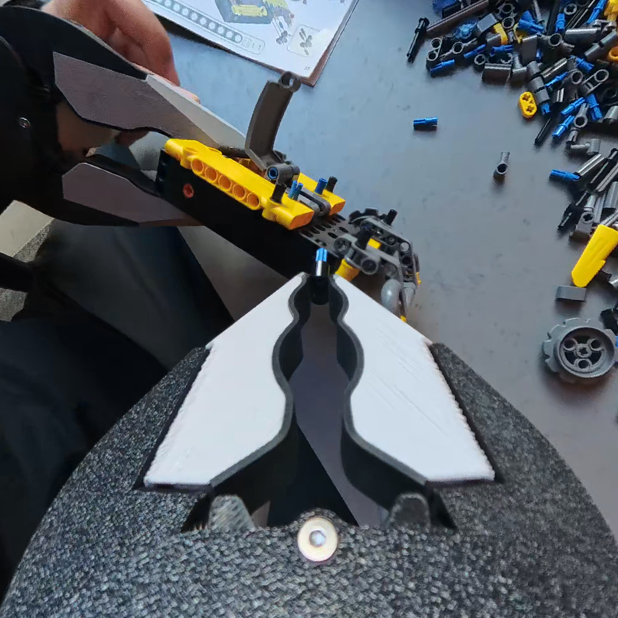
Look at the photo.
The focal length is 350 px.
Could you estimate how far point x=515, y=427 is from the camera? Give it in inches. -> The camera is 2.8in from point x=515, y=427.
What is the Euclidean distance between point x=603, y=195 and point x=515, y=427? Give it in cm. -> Close to 21.5cm.
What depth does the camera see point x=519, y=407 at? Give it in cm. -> About 21.9cm from the camera.
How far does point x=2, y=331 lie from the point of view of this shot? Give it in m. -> Estimated at 0.330m.
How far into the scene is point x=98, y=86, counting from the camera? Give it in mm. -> 175mm, roughly.
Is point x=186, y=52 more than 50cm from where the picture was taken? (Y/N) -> N
